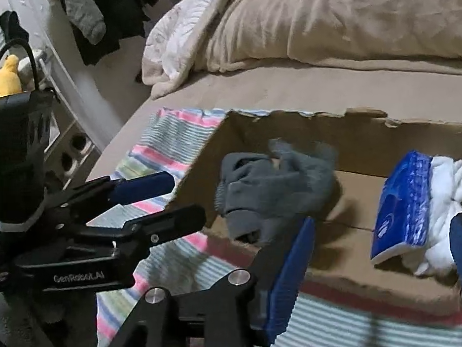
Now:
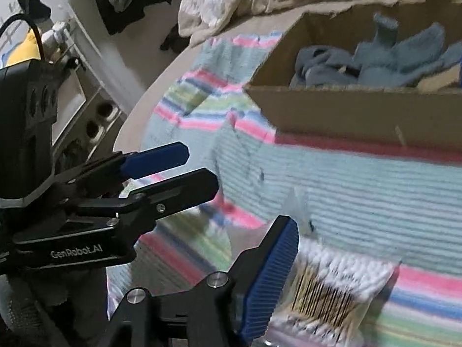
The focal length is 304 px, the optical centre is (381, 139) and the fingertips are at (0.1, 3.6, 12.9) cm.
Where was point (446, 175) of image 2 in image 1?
[353, 324]
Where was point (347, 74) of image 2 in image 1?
[266, 195]
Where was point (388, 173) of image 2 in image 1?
[299, 312]
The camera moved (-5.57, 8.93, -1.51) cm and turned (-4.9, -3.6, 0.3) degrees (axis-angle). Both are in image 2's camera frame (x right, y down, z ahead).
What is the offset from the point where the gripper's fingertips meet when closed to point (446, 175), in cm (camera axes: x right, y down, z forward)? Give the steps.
In image 1: (353, 324)
Lens distortion: too large to triangulate
Estimated depth ≈ 21.7 cm
Right of the camera ≈ 4.8 cm
Down from the camera ≈ 2.7 cm
Offset = (right, down, depth) - fingertips = (4.8, 2.7, 21.7) - (0.1, 3.6, 12.9) = (4.7, -0.9, 8.8) cm
Between the fingers? no
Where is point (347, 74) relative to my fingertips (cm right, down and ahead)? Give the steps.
In image 1: (266, 195)
Lens distortion: small
Corrected for the turn = (266, 195) rotated by (4.9, 3.6, -0.3) degrees = (289, 168)
Shift in y = 168 - 74 = 94 px
Pixels from centre = 168 - 139 = 29 px
Depth = (focal length × move down - pixels from centre × move ahead) / shift = (304 × 8.93 - 29 × (-1.51)) / 94 = (2714.72 - (-43.79)) / 94 = 2758.51 / 94 = 29.3 cm
Right of the camera = (x - centre x) × depth / focal length = (347 - 381) × 29.3 / 304 = -3.3 cm
Down from the camera = (y - centre y) × depth / focal length = (74 - 139) × 29.3 / 304 = -6.3 cm
Offset = (right, down, depth) - fingertips = (-3.3, -6.3, 29.3) - (0.1, 3.6, 12.9) = (-3.4, -9.9, 16.4) cm
Between the fingers? no
